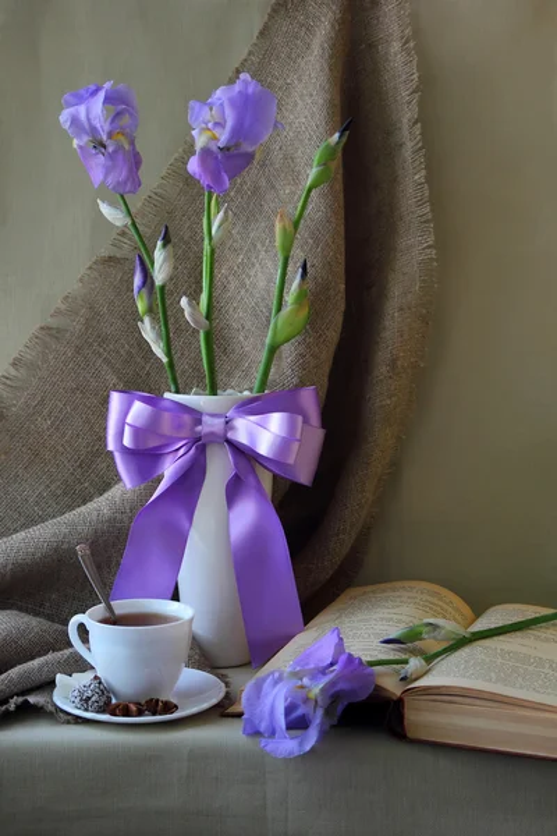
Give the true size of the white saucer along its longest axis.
It's about 0.13 m long.

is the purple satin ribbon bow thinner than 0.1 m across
no

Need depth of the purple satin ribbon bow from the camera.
Its depth is about 1.37 m.

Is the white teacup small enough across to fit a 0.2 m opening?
yes

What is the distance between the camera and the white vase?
About 1.38 m.

